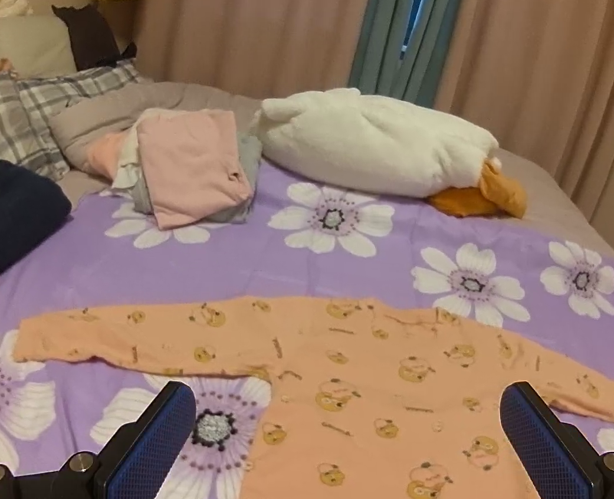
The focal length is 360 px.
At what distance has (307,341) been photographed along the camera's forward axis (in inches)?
17.36

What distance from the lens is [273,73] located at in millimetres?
1421

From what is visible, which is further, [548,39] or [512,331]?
[548,39]

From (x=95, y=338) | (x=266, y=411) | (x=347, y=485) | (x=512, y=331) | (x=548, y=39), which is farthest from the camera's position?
(x=548, y=39)

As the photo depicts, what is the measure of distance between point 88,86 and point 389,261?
3.655 feet

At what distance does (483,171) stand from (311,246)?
0.374 meters

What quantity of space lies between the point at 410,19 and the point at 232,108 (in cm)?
77.2

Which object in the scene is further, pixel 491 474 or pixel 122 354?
pixel 122 354

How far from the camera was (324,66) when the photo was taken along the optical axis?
1369mm

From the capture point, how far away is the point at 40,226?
53.7 cm

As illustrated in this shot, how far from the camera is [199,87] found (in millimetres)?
1400

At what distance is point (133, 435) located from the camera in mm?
76

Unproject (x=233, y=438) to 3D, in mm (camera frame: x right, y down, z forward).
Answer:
(-75, 180, 312)

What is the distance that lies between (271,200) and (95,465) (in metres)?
0.713

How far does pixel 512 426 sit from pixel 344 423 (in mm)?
284

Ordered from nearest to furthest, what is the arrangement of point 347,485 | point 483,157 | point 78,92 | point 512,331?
point 347,485 → point 512,331 → point 483,157 → point 78,92

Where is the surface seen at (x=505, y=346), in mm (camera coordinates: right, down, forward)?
(294, 142, 467)

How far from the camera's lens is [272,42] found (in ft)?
4.446

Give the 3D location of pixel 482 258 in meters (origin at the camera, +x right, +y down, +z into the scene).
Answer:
(0.358, 0.013, 0.684)

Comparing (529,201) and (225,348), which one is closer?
(225,348)

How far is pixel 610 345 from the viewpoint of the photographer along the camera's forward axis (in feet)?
1.619

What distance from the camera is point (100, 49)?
1.119 meters

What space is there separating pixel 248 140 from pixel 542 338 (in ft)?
2.279
